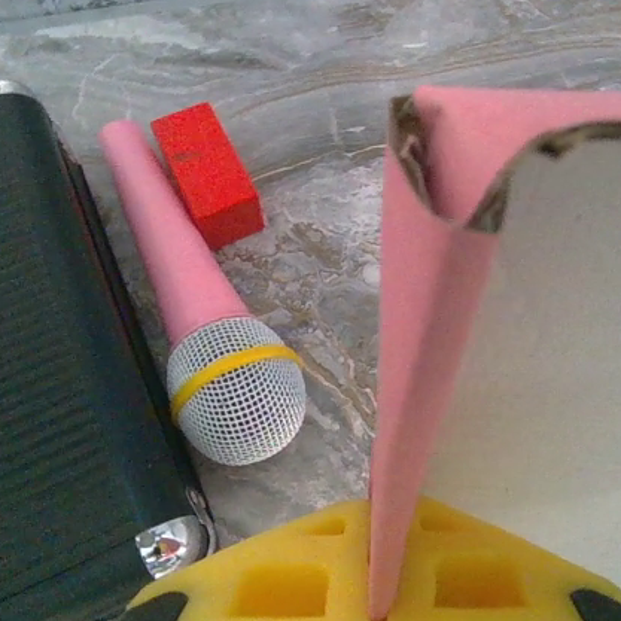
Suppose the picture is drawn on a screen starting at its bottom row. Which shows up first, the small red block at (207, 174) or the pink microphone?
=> The pink microphone.
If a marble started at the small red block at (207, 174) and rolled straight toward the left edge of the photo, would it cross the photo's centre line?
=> No.
